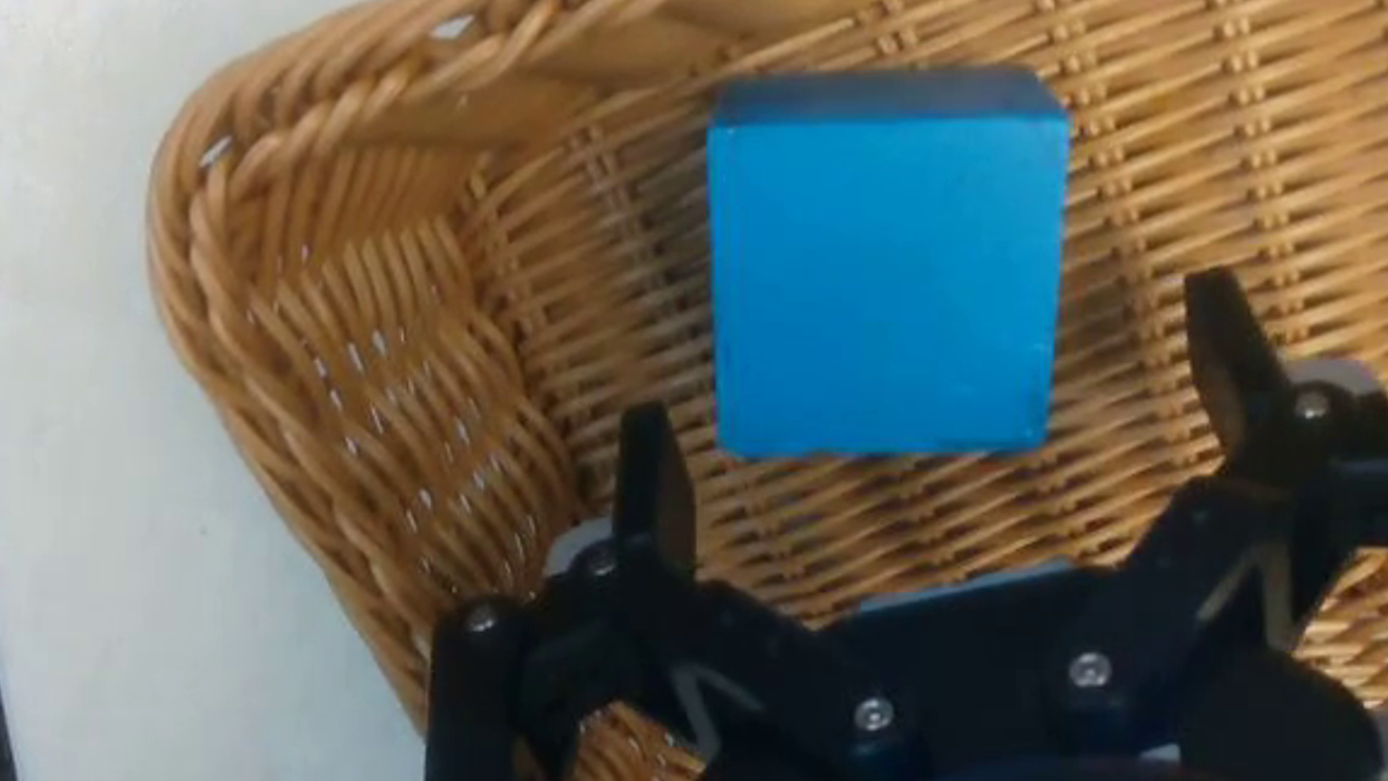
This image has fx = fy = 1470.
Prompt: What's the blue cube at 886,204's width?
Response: 49 mm, roughly.

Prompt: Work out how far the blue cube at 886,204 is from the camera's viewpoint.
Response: It's about 207 mm away.

